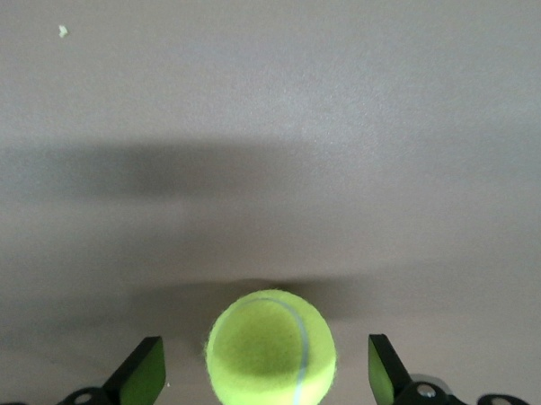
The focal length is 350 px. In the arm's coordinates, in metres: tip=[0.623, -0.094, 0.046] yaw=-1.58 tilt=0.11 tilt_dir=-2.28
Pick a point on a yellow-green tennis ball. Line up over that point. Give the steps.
Yellow-green tennis ball: at (270, 347)
Going straight down, the gripper lands at: (266, 343)
Gap right in the image ≈ 0.002 m
Gap up in the image ≈ -0.001 m
Image right, in the arm's axes = (cos(yaw), sin(yaw)) = (cos(-1.58), sin(-1.58)) = (-0.009, -1.000)
Image up, in the arm's axes = (-sin(yaw), cos(yaw)) = (1.000, -0.009)
Move = gap right × image right + gap up × image up = 0.002 × (-0.009, -1.000) + (-0.001) × (1.000, -0.009) = (-0.001, -0.002) m
Goal = tip + move = (0.623, -0.094) + (-0.001, -0.002) = (0.622, -0.096) m
Distance to move = √((-0.001)² + (-0.002)²) = 0.002 m
Lined up before the move (within 0.02 m)? 0.002 < 0.02, so yes
